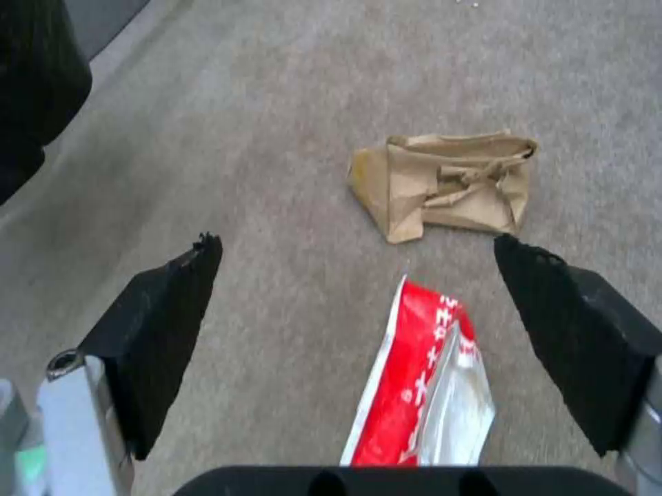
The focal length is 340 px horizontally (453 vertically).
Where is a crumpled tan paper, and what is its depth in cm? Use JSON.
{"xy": [445, 182], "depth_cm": 33.4}
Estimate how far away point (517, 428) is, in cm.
25.3
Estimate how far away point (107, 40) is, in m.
0.681
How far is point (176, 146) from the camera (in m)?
0.488
